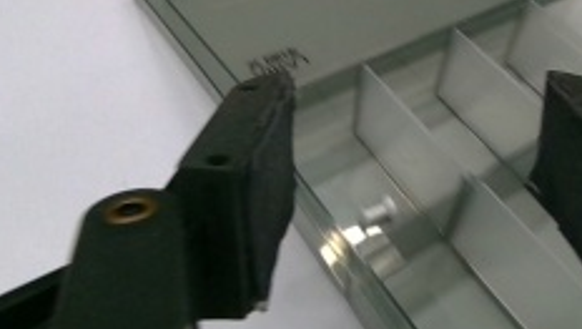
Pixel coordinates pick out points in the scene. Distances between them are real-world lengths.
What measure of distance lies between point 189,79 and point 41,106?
0.202 feet

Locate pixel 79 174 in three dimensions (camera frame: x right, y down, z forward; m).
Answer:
(-0.082, 0.003, 0.232)

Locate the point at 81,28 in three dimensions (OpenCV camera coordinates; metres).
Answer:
(-0.101, -0.067, 0.283)

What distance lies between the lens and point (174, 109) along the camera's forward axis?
9.94 inches

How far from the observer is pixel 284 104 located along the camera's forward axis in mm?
102

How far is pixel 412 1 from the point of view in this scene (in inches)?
11.45

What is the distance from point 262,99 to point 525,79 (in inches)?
8.10

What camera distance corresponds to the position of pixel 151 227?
3.02 inches

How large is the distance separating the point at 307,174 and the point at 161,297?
0.541ft

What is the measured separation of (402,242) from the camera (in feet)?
0.684

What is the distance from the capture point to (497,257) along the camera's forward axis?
0.596ft

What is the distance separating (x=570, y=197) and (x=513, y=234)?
81 mm

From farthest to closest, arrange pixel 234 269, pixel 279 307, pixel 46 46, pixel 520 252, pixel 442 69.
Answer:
pixel 46 46 > pixel 442 69 > pixel 279 307 > pixel 520 252 > pixel 234 269

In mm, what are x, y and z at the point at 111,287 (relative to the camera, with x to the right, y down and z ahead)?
(-20, 14, 67)

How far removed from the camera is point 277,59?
25.5cm

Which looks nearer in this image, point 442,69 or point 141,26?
point 442,69

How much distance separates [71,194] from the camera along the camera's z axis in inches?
8.92

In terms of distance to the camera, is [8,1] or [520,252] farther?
[8,1]

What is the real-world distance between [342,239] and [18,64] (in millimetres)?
185

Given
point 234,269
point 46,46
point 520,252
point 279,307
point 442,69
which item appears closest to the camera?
point 234,269

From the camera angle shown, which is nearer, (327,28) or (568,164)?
(568,164)

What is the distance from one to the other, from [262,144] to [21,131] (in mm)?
189

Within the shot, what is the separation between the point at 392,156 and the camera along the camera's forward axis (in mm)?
218
